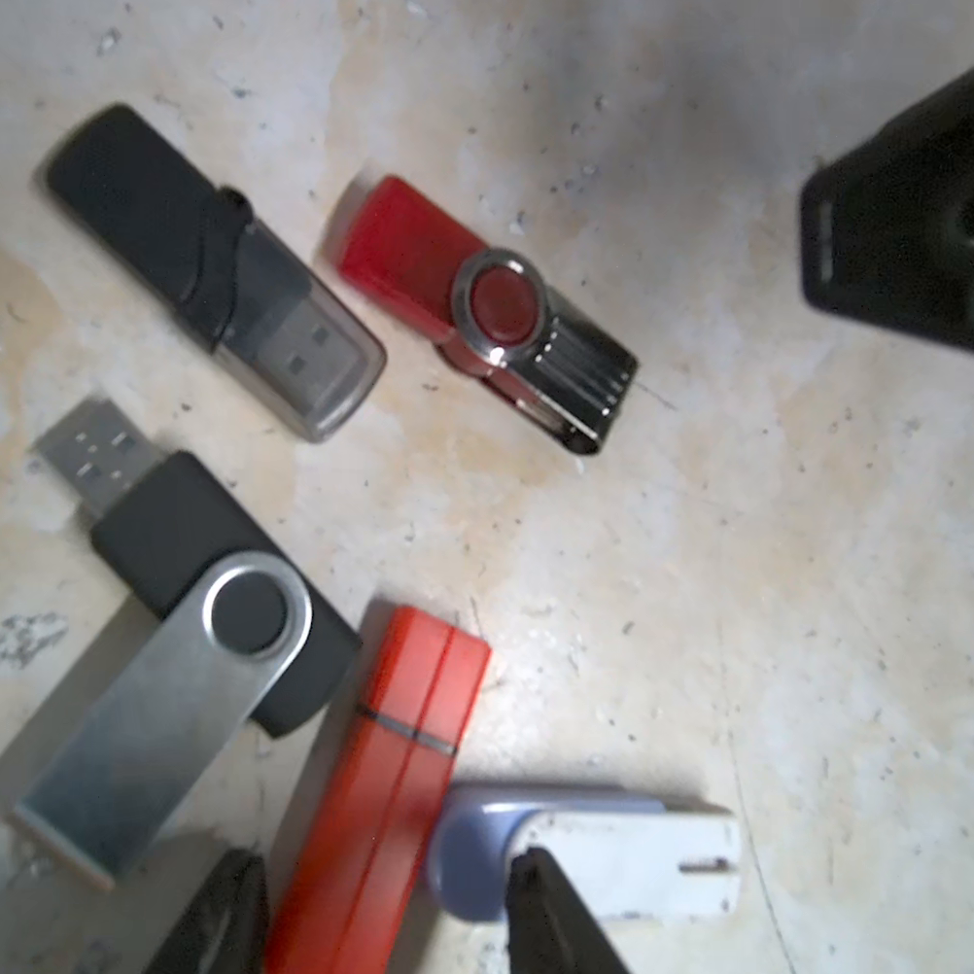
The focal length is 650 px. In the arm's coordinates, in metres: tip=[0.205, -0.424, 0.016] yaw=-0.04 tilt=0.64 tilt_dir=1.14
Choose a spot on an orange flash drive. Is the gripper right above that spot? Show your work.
Orange flash drive: at (380, 812)
Spot straight below the gripper: (402, 877)
Error right in the image ≈ -0.004 m
Error up in the image ≈ 0.010 m
Image right, in the arm's axes = (cos(yaw), sin(yaw)) = (cos(-0.04), sin(-0.04)) = (0.999, -0.040)
Image up, in the arm's axes = (-sin(yaw), cos(yaw)) = (0.040, 0.999)
Move = error right · image right + error up · image up = -0.004 · (0.999, -0.040) + 0.010 · (0.040, 0.999) = (-0.004, 0.010) m
New position = tip + move = (0.205, -0.424) + (-0.004, 0.010) = (0.201, -0.414) m
Distance to move = √((-0.004)² + 0.010²) = 0.011 m
Lined up (within 0.02 m)? 0.011 < 0.02, so yes
